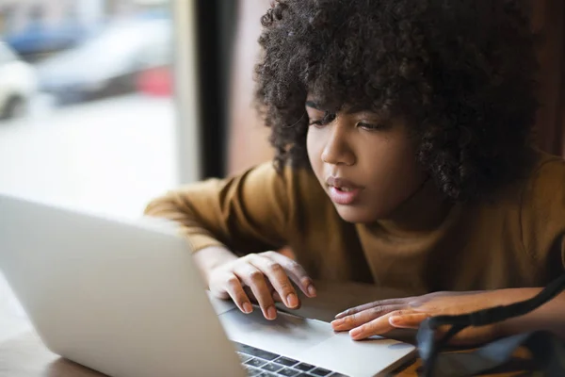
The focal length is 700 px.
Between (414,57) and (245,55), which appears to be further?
(245,55)

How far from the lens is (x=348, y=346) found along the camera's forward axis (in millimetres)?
795

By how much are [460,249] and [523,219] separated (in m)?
0.11

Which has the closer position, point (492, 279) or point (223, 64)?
point (492, 279)

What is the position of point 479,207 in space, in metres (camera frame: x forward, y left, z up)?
(1.06, -0.30, -0.03)

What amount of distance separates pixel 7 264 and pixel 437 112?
56cm

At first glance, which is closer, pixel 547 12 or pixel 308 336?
pixel 308 336

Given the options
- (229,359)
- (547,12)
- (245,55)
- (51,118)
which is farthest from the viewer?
(51,118)

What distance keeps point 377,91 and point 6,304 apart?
64cm

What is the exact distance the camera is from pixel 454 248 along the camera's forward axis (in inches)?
42.9

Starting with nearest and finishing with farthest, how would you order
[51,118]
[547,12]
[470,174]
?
[470,174], [547,12], [51,118]

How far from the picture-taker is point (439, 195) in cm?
108

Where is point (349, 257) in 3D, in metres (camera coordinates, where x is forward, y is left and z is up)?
(1.19, -0.11, -0.12)

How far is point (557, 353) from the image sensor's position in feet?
2.41

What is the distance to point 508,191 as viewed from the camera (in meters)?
1.03

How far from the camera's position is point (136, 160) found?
226 centimetres

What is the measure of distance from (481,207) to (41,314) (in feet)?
2.09

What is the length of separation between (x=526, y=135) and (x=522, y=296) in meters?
0.26

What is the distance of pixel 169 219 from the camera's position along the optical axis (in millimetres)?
1152

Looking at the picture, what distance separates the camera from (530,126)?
1.03 meters

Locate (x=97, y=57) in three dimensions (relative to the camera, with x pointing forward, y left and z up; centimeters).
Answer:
(197, 52, 37)

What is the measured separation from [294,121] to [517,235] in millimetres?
377

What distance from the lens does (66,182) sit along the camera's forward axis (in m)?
2.08
